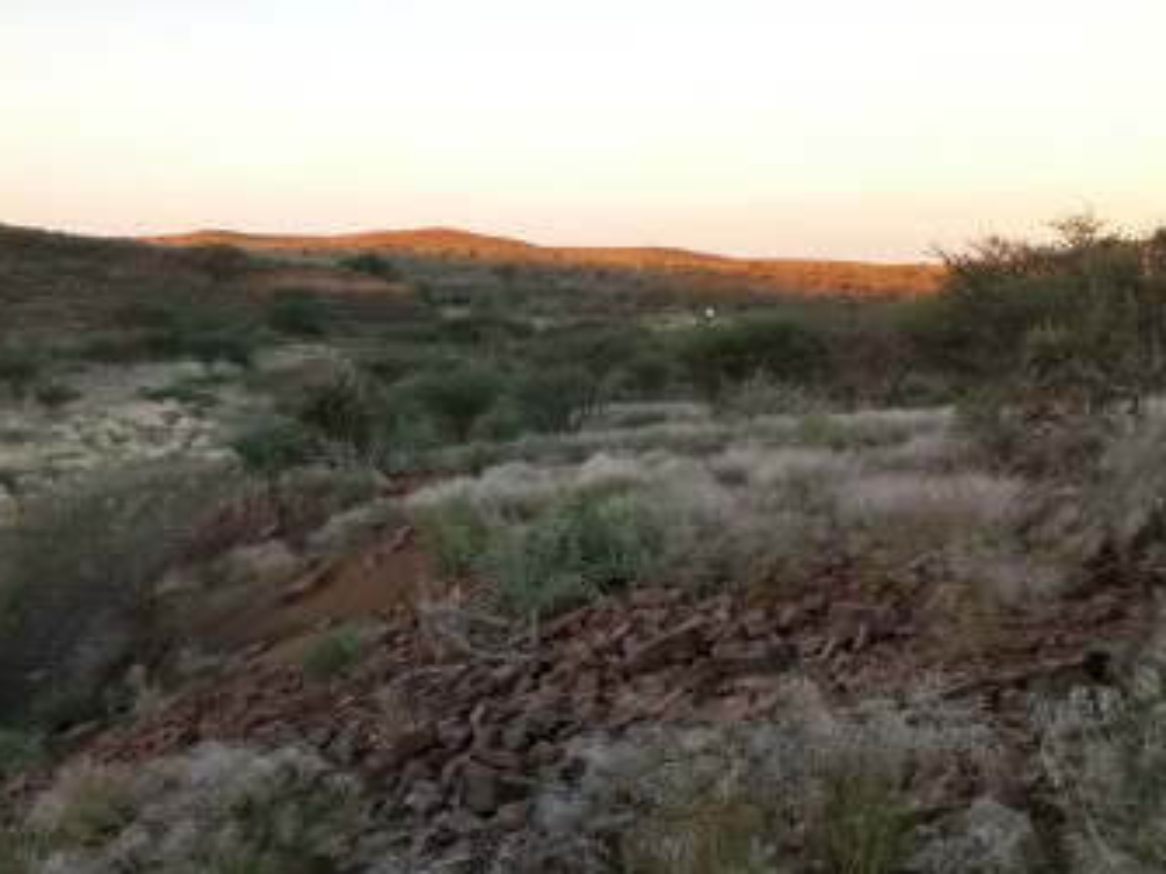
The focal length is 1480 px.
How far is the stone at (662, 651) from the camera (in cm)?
643.4
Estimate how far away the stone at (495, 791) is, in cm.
520.7
